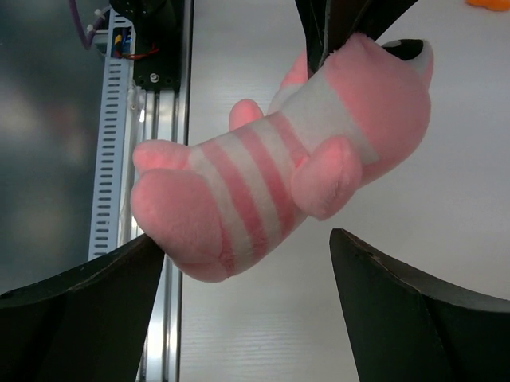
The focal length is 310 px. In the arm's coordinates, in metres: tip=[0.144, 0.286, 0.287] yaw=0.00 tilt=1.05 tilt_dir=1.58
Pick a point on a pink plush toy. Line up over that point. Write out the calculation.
Pink plush toy: pixel (218, 202)
Spot straight below the gripper: (247, 235)
Error right in the picture ≈ -0.012 m
Error up in the picture ≈ 0.015 m
Picture right, in the arm's axes = (cos(yaw), sin(yaw)) = (cos(0.00), sin(0.00)) = (1.000, 0.000)
Picture up, in the arm's axes = (-sin(yaw), cos(yaw)) = (0.000, 1.000)
Move = error right × picture right + error up × picture up = -0.012 × (1.000, 0.000) + 0.015 × (0.000, 1.000) = (-0.012, 0.015) m
New position = tip + move = (0.144, 0.286) + (-0.012, 0.015) = (0.132, 0.301) m
Length of the move = √((-0.012)² + 0.015²) = 0.019 m
Already lined up (within 0.02 m)? 0.019 < 0.02, so yes
